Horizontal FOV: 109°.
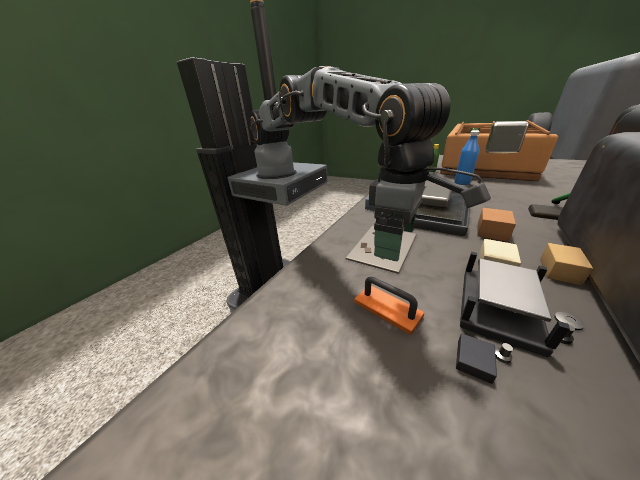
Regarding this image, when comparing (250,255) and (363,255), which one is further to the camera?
(250,255)

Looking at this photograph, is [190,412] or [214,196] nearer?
[190,412]

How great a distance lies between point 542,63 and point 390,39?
162.3 cm

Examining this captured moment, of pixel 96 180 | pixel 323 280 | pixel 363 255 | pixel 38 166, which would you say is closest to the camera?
pixel 323 280

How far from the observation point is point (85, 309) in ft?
5.135

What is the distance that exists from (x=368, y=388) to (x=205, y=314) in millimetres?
1389

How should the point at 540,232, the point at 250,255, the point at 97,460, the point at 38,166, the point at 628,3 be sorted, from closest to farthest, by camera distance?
the point at 97,460
the point at 540,232
the point at 250,255
the point at 38,166
the point at 628,3

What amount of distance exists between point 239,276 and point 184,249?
1.327m

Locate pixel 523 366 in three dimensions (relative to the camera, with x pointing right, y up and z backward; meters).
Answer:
(0.327, -0.203, -0.370)

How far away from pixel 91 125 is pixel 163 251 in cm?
101.9

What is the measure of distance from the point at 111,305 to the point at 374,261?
1890 mm

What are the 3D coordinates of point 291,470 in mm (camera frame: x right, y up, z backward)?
(-35, -280, -280)

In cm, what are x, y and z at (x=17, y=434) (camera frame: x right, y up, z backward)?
(-125.1, -80.5, -95.4)

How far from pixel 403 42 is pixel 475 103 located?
1138 mm

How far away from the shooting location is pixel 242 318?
0.489 m

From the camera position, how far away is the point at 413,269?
1.959 ft

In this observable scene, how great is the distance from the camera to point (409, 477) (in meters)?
0.269

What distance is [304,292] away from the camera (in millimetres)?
547

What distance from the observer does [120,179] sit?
168.9cm

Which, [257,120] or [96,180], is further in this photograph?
[96,180]

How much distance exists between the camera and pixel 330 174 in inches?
162.70

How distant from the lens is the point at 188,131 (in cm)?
202.4

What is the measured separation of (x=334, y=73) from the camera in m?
0.416
